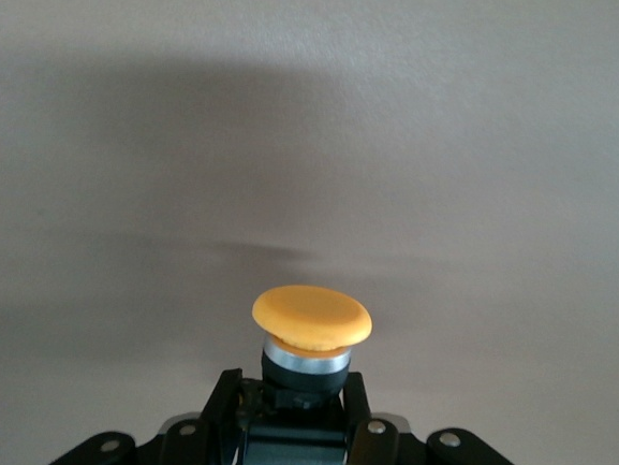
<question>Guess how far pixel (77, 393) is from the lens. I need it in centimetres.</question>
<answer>Around 20.6 centimetres</answer>
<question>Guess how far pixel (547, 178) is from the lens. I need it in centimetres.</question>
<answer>Around 18.5 centimetres</answer>
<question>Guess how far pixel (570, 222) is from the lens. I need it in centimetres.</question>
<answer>Around 19.3 centimetres</answer>
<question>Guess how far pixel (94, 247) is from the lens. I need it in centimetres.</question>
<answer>Around 18.3 centimetres</answer>
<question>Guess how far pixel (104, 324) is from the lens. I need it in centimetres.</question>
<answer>Around 19.5 centimetres</answer>
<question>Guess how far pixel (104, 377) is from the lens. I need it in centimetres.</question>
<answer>Around 20.4 centimetres</answer>
